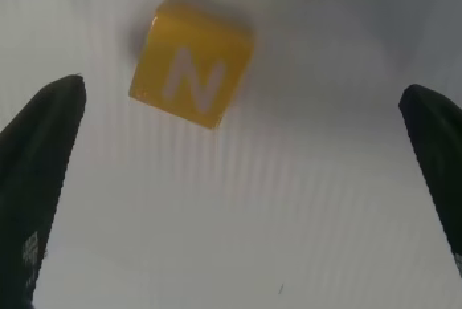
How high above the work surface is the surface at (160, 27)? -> 1.5 cm
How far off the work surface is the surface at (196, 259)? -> 0.0 cm
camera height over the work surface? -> 13.0 cm
